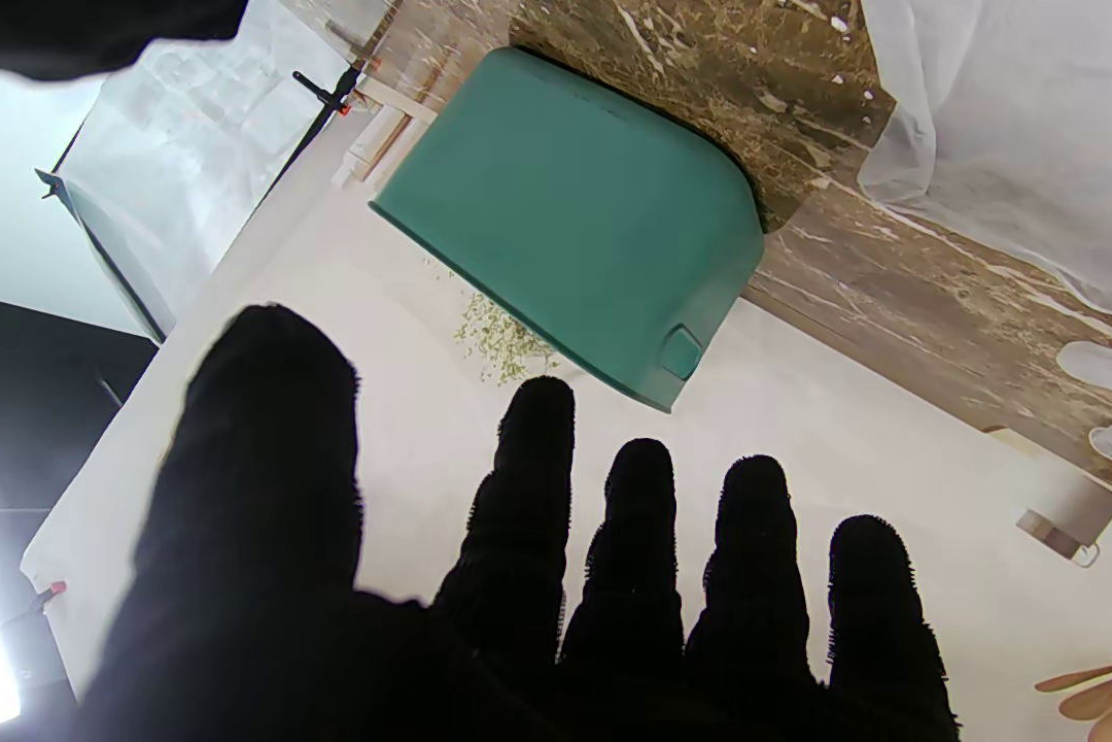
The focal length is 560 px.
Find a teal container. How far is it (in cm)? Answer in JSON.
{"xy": [567, 197], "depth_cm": 32.9}
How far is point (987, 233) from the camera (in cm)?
23.3
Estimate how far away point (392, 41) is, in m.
0.541
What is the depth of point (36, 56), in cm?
14.3
